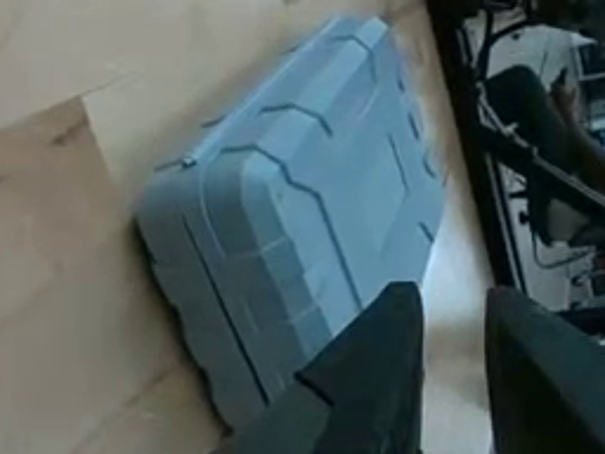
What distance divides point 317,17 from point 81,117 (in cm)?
22.3

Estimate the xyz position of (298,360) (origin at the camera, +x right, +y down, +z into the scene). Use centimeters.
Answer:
(0.0, 4.4, 25.9)

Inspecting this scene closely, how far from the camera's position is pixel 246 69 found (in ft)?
1.128

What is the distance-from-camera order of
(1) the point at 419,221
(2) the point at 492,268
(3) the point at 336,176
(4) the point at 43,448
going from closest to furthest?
(4) the point at 43,448 < (3) the point at 336,176 < (1) the point at 419,221 < (2) the point at 492,268

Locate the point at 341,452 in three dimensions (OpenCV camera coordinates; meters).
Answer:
(0.003, 0.018, 0.062)

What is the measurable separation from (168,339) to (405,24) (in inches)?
16.31

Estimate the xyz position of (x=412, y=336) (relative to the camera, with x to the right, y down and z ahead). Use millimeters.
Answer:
(12, 12, 86)

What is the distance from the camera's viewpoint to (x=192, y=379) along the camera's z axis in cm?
27.5

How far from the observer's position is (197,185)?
0.800 feet

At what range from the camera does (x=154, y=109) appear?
277 millimetres

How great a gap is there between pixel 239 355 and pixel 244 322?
14 millimetres

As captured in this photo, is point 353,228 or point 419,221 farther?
point 419,221

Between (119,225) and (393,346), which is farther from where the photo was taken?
(119,225)

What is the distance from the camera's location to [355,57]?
327 millimetres

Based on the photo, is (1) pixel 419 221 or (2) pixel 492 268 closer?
(1) pixel 419 221

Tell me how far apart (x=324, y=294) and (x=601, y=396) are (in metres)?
0.195

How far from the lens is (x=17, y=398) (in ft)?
0.673

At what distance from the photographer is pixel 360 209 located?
299mm

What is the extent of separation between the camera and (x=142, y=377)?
0.251 meters

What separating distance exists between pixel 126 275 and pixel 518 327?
182 millimetres

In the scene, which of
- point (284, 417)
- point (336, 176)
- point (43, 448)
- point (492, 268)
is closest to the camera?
point (284, 417)

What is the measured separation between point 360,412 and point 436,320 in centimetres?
50.5

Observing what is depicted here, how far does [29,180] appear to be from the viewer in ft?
0.717
